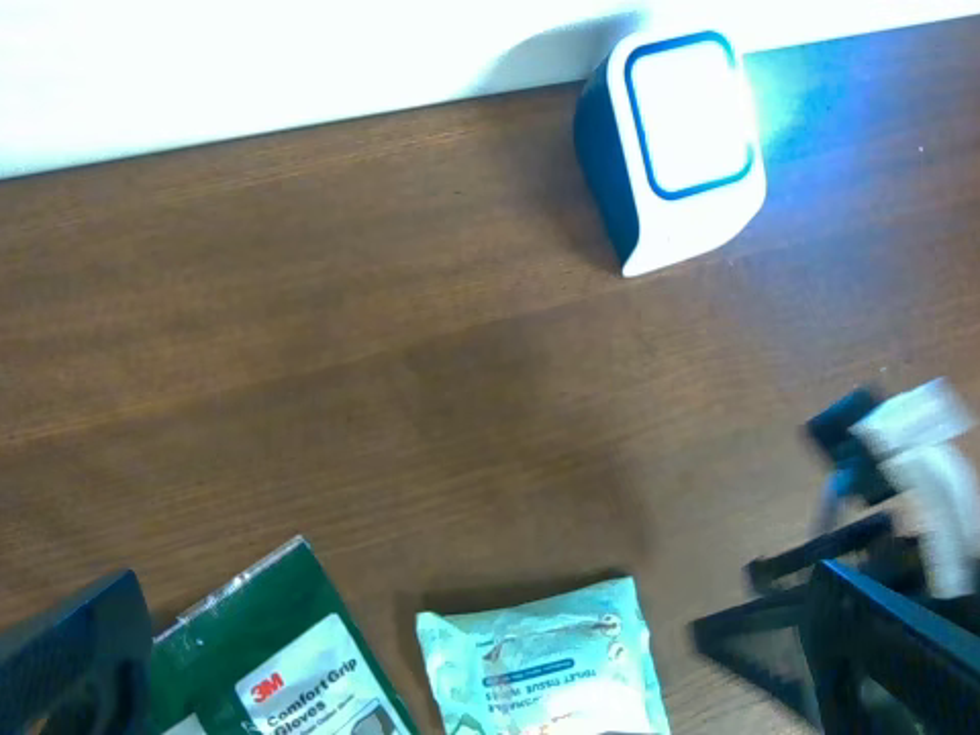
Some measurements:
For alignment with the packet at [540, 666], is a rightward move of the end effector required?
yep
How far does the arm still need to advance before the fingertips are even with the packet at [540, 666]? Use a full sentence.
For the fingertips to be even with the packet at [540, 666], the arm must advance 16.7 centimetres.
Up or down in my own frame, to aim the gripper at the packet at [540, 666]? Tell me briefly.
Shift down.
